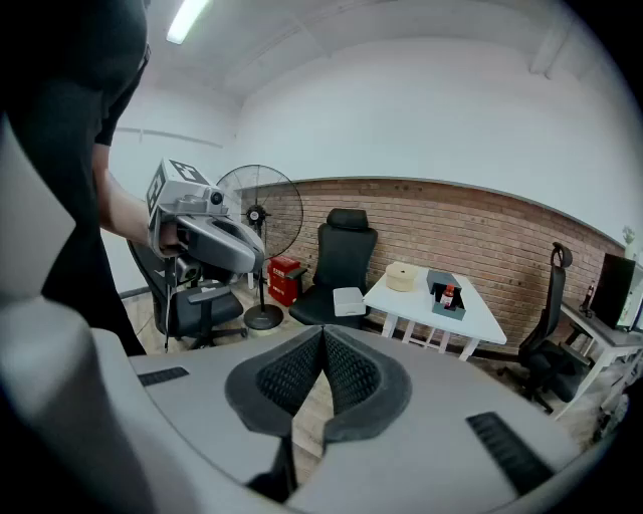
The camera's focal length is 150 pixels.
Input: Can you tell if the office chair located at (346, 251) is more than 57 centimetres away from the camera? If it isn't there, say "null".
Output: yes
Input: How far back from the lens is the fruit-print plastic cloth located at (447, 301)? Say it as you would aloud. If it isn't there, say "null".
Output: null
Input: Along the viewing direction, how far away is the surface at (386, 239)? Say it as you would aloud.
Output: one hundred twenty-nine centimetres
